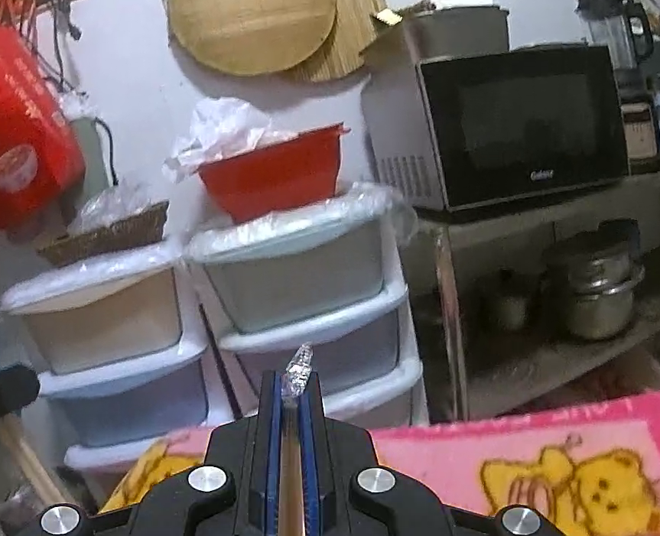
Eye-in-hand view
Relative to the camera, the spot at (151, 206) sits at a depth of 77.0cm.
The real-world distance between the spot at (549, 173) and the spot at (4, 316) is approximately 103.9cm.
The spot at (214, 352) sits 83.1cm from the camera.
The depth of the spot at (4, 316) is 72.9cm.
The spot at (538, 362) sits 94.7cm from the camera.
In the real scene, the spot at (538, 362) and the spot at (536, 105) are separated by 54.1cm, point to point.
